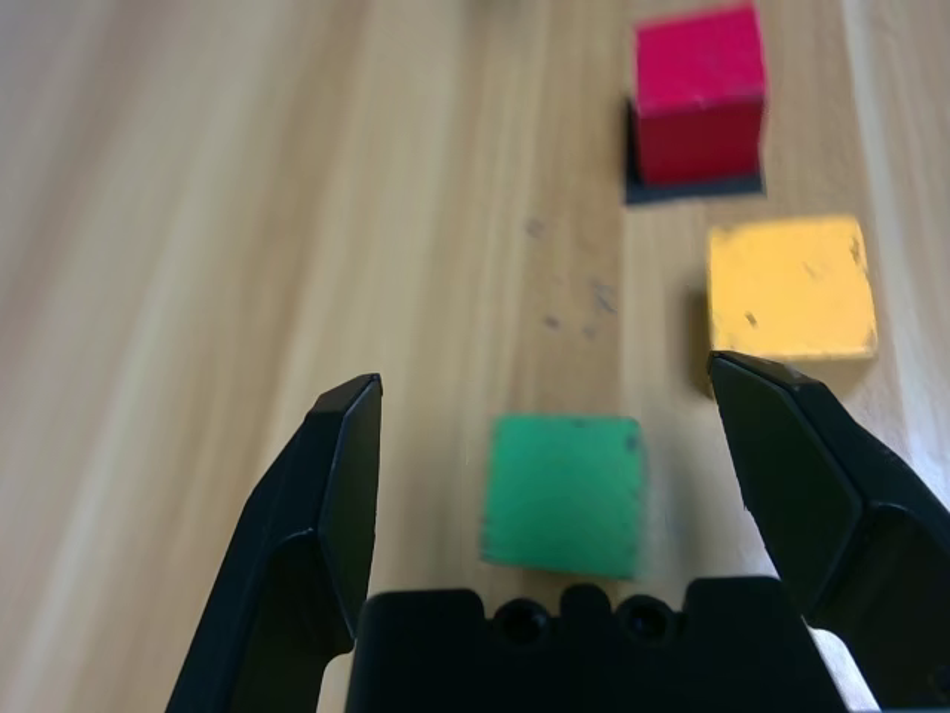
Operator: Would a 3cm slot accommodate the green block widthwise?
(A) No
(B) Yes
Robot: A
